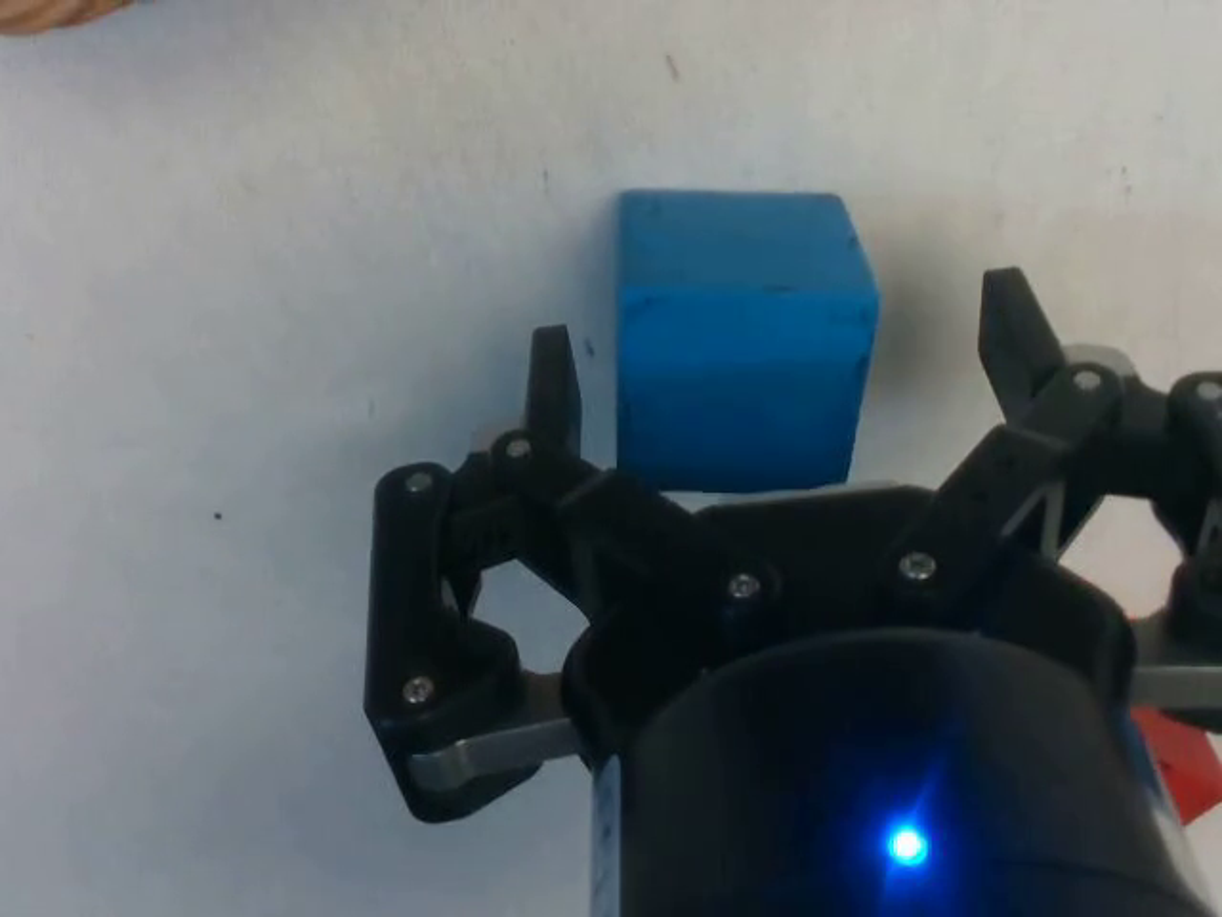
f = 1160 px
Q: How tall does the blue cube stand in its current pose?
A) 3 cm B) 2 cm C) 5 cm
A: C) 5 cm
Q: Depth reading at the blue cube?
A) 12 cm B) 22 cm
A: B) 22 cm
